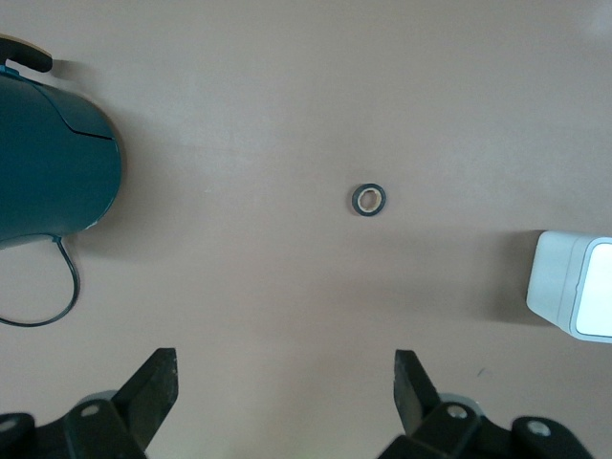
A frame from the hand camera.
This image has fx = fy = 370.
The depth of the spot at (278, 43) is 0.57 m.
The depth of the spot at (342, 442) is 0.67 m.
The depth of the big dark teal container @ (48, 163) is 0.43 m.
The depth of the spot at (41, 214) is 0.44 m.
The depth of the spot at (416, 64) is 0.58 m.
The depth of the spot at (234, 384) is 0.65 m.
